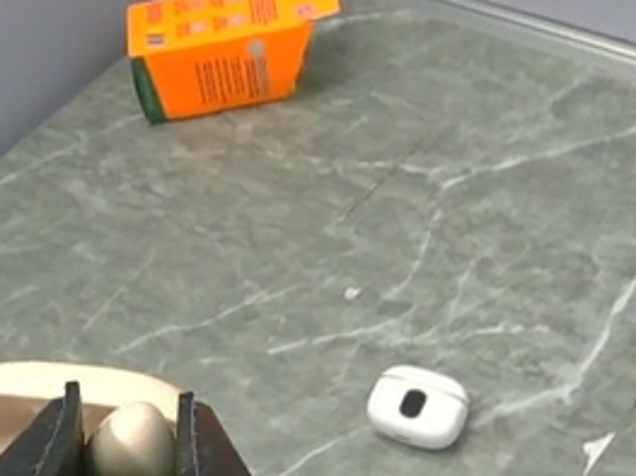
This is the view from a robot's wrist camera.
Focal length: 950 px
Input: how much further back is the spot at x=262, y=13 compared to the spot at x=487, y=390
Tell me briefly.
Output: 16.5 centimetres farther.
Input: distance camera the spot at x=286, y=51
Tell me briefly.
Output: I'd say 73.9 centimetres.
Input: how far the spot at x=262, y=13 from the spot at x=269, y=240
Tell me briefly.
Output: roughly 18.4 centimetres
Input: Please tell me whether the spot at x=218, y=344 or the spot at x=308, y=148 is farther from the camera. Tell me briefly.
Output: The spot at x=308, y=148 is further.
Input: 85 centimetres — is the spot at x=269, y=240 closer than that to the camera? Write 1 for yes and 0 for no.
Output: 1
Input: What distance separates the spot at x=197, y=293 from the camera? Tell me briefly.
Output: About 64.7 centimetres from the camera.
